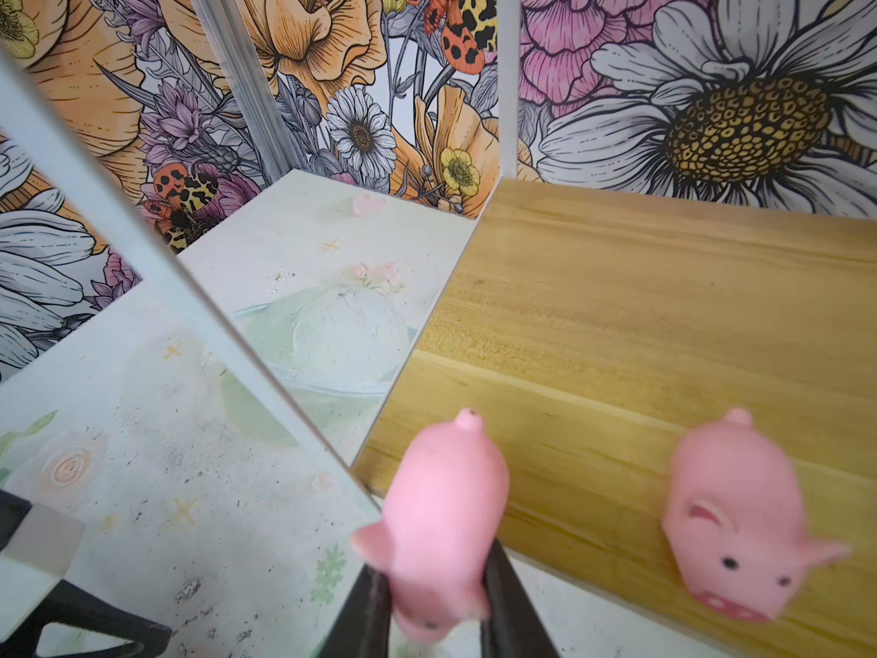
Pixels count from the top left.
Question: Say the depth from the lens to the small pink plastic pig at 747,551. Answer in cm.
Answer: Estimated at 8.9 cm.

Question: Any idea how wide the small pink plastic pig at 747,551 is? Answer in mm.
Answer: About 37 mm.

